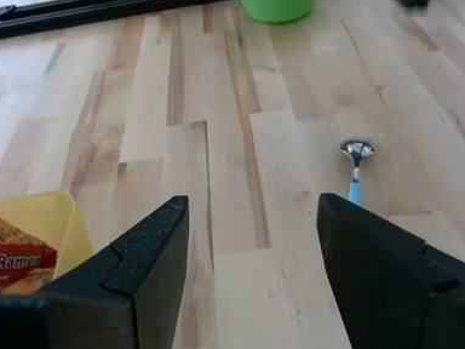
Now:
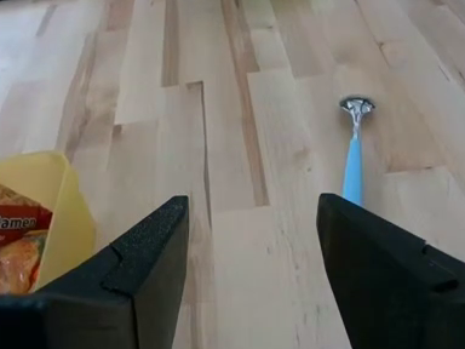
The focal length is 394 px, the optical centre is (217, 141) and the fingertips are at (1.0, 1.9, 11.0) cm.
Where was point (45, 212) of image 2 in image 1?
[50, 251]
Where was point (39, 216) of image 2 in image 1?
[43, 254]
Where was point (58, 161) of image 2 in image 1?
[65, 201]
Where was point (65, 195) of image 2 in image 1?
[72, 235]
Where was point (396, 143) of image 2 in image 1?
[396, 187]
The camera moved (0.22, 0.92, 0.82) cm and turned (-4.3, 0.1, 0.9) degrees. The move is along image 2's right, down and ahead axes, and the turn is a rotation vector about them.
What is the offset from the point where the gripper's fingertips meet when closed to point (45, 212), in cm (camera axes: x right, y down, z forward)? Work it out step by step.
In image 1: (50, 251)
Lens distortion: small
Corrected for the turn = (50, 251) rotated by (4.3, -0.1, -0.9) degrees = (54, 222)
Shift in y = 222 - 212 = 10 px
Pixels from centre = 222 - 141 = 81 px
Depth = (focal length * move down - pixels from centre * move ahead) / shift = (394 * 0.92 - 81 * 0.82) / 10 = (362.48 - 66.42) / 10 = 296.06 / 10 = 29.6 cm
Right of the camera ~ -13.1 cm
Down from the camera ~ 5.4 cm
From the fingertips = (right, down, depth) - fingertips = (-13.1, 5.4, 29.6) - (1.0, 1.9, 11.0) = (-14.1, 3.5, 18.6) cm
Between the fingers? no
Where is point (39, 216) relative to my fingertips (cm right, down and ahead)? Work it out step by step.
In image 1: (43, 254)
Lens distortion: small
Corrected for the turn = (43, 254) rotated by (4.3, -0.1, -0.9) degrees = (47, 225)
Shift in y = 225 - 216 = 9 px, too small to triangulate
Depth by eye ~ 28.1 cm
Right of the camera = (x - centre x) * depth / focal length = (39 - 217) * 28.1 / 394 = -12.7 cm
Down from the camera = (y - centre y) * depth / focal length = (216 - 141) * 28.1 / 394 = 5.3 cm
From the fingertips = (right, down, depth) - fingertips = (-12.7, 5.3, 28.1) - (1.0, 1.9, 11.0) = (-13.7, 3.4, 17.1) cm
Between the fingers? no
